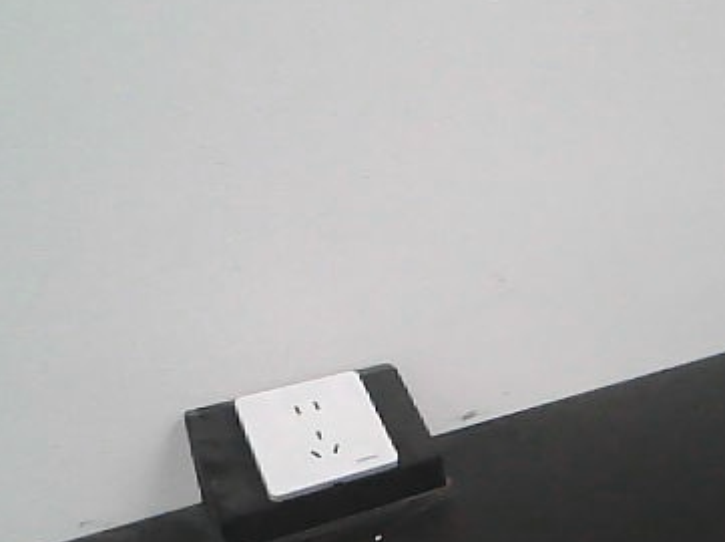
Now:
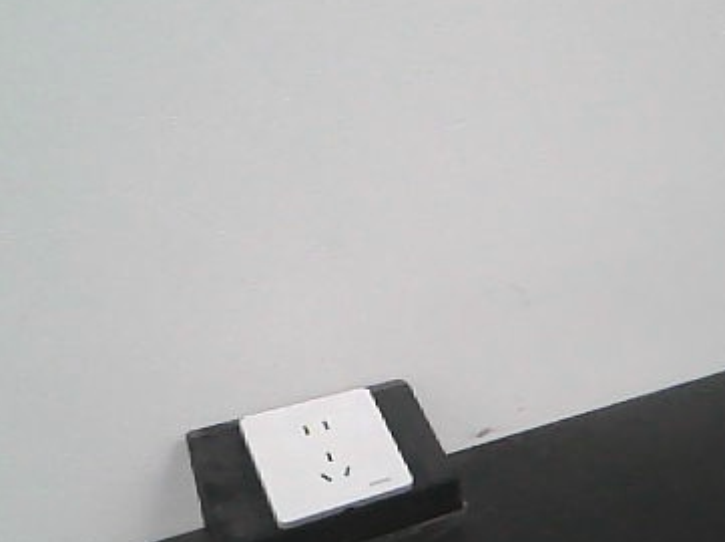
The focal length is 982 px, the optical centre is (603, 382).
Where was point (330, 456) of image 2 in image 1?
[320, 435]
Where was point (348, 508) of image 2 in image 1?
[336, 483]
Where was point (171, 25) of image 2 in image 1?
[170, 23]
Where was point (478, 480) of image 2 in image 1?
[463, 460]
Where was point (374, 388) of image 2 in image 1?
[362, 371]
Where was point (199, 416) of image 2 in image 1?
[196, 397]
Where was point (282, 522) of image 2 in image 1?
[274, 496]
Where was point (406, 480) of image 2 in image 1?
[392, 458]
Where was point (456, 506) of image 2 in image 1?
[440, 483]
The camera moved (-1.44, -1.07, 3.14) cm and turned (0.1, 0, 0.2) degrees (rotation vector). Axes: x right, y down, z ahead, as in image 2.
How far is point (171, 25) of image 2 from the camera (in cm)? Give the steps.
Match in image 1: (170, 23)
Lens distortion: small
With the camera's turn undone = (170, 23) rotated by (-0.1, 0, -0.2) degrees = (169, 26)
Parallax in x = 169 − 171 = -2 px, too small to triangulate
Depth by eye ≈ 55.9 cm
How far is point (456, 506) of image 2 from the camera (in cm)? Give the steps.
Match in image 1: (440, 483)
Lens distortion: small
With the camera's turn undone = (440, 483) rotated by (-0.1, 0, -0.2) degrees = (440, 485)
Parallax in y = 485 − 506 = -21 px
Pixels from centre = 485 − 382 = 103 px
Depth = (focal length × move down − pixels from centre × move ahead) ÷ parallax = (982 × (-1.07) − 103 × 3.14) ÷ (-21) = (-1050.74 − 323.42) ÷ (-21) = -1374.16 ÷ (-21) = 65.4 cm
